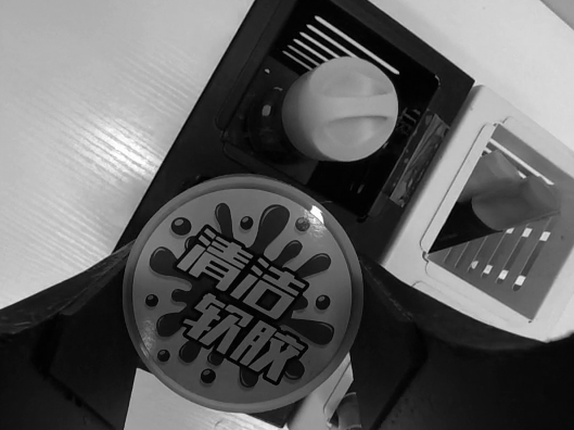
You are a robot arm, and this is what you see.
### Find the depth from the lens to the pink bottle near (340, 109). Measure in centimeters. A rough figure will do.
16

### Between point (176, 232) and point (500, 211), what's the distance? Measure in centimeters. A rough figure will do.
19

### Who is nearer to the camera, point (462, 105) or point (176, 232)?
point (176, 232)

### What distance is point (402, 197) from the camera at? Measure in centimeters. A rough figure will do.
20

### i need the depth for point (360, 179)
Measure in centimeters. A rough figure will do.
20

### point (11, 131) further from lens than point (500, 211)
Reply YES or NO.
YES

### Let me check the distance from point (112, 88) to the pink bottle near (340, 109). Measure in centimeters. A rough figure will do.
19

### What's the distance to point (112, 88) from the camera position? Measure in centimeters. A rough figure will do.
28

